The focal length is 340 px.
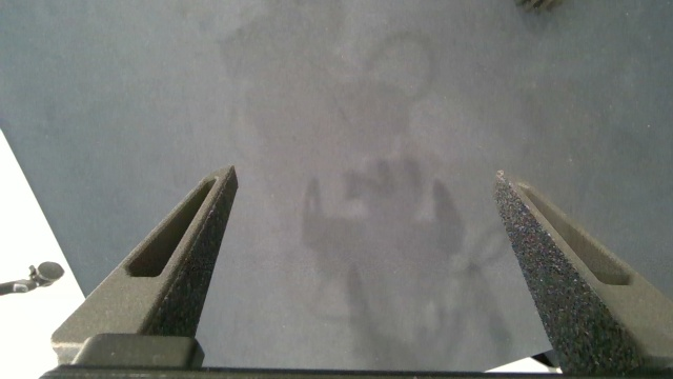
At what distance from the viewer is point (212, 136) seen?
29.7 centimetres

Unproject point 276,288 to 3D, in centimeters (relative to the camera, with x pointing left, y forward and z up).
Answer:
(5.4, 30.6, -9.0)

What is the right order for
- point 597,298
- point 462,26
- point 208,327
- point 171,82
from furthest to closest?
point 208,327 > point 171,82 > point 462,26 > point 597,298

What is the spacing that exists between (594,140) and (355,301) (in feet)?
0.760

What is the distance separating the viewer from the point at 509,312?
284 millimetres

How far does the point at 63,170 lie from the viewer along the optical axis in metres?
0.315

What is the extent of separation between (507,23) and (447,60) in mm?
51

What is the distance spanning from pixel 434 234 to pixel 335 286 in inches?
3.81

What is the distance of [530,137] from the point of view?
10.55 inches

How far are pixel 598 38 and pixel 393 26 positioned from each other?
15.3cm

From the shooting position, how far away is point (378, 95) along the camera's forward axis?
27.7 centimetres

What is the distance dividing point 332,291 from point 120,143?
23.2 cm

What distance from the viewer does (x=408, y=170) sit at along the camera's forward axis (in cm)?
28.1

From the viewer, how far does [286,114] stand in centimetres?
28.8

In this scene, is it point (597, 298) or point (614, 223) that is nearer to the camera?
point (597, 298)

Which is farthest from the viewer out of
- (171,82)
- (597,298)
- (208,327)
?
(208,327)

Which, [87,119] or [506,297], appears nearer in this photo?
[506,297]

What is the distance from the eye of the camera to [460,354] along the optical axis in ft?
0.960

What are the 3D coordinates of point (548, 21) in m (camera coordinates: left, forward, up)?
(-0.161, 0.257, 0.127)

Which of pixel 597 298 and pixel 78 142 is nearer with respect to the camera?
pixel 597 298

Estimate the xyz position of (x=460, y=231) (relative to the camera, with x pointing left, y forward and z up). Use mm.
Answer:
(-102, 282, -35)

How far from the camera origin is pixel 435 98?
10.73 inches

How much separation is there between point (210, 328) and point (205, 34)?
0.864ft
